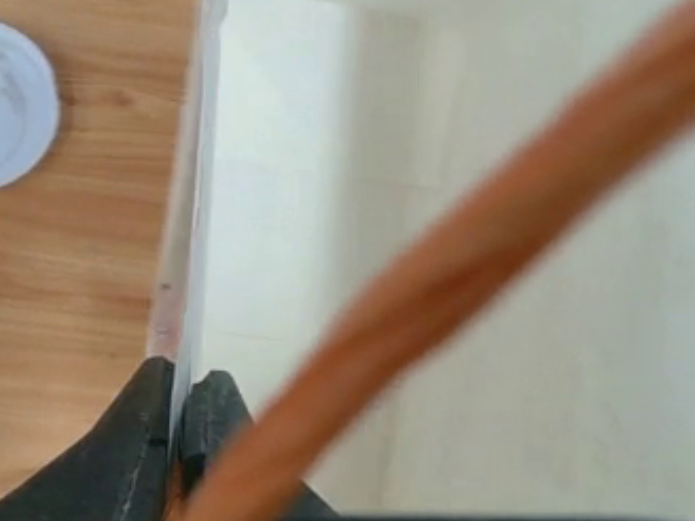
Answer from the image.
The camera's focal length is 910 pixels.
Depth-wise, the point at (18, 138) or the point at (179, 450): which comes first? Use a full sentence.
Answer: Of the point at (18, 138) and the point at (179, 450), the lower depth value goes to the point at (179, 450).
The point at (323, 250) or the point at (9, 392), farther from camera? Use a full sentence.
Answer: Of the point at (323, 250) and the point at (9, 392), the one farther from the camera is the point at (9, 392).
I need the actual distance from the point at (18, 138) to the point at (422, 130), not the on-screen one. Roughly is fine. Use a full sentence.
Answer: The distance of the point at (18, 138) from the point at (422, 130) is about 217 millimeters.
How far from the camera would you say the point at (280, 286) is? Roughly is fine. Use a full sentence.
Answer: Relative to the camera, the point at (280, 286) sits at a depth of 369 millimeters.
